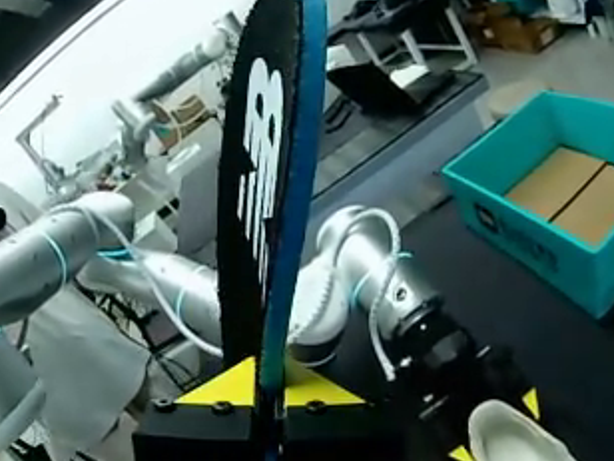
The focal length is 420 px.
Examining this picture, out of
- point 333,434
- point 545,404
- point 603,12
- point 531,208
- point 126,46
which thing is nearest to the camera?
point 333,434

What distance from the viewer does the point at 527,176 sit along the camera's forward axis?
782 millimetres

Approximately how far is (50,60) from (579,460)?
5166mm

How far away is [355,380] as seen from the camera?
66.6 centimetres

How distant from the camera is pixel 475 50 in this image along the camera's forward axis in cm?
367.6

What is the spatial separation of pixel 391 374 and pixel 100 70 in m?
4.66

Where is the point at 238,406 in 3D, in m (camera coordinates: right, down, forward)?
(-0.015, 0.039, 0.087)

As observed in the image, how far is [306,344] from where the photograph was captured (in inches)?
19.74

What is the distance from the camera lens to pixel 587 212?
2.033 feet

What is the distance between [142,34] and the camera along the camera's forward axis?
3980mm

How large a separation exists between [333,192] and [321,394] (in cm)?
122.9

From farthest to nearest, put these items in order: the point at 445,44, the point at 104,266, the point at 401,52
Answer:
1. the point at 401,52
2. the point at 445,44
3. the point at 104,266

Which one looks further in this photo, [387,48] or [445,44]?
[387,48]

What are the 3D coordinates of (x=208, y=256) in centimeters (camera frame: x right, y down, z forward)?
(-33.5, 9.0, 140.2)

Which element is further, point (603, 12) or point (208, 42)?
point (603, 12)

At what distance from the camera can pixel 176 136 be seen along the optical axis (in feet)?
14.01

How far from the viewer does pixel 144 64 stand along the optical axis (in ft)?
13.42

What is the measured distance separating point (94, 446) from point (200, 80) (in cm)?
400.6

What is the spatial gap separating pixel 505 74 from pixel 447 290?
2.92 m

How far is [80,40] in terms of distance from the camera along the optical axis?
3847mm

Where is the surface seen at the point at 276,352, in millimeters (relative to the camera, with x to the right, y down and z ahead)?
(-7, 28, 93)

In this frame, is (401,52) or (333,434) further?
(401,52)

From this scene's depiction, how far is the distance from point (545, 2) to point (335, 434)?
4230 millimetres
